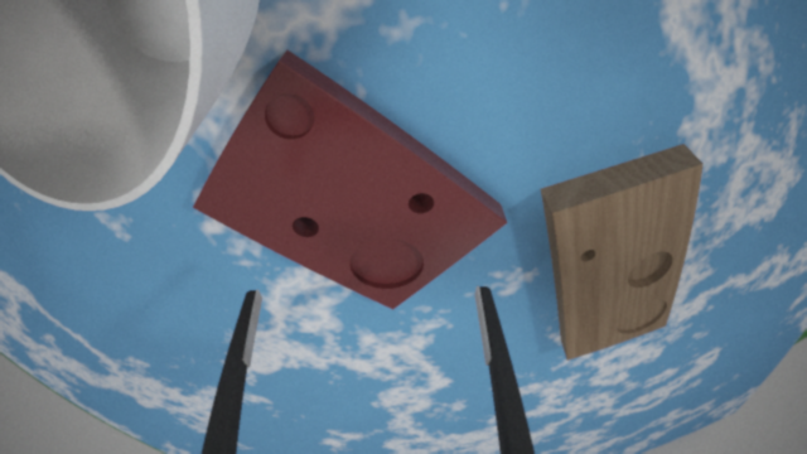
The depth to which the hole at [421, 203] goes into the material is 1.2 cm.
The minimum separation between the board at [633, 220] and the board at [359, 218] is 2.0 cm.
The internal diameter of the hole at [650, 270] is 3.1 cm.
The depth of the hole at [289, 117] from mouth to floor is 0.3 cm.
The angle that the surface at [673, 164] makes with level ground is 90 deg.
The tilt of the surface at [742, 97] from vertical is 90 deg.
